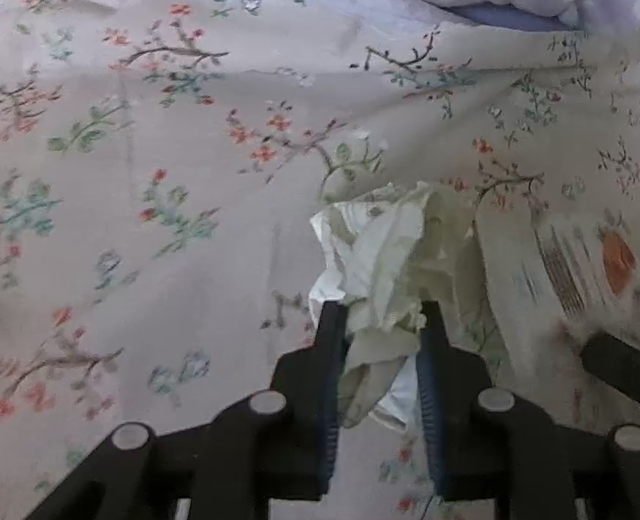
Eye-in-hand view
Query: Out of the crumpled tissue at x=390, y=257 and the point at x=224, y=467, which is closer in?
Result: the point at x=224, y=467
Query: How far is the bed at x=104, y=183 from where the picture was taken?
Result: 18 centimeters
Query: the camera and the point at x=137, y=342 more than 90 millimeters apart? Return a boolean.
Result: true
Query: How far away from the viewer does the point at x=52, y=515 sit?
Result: 5 centimeters
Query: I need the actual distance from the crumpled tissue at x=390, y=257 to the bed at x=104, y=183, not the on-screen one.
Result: 14 centimeters
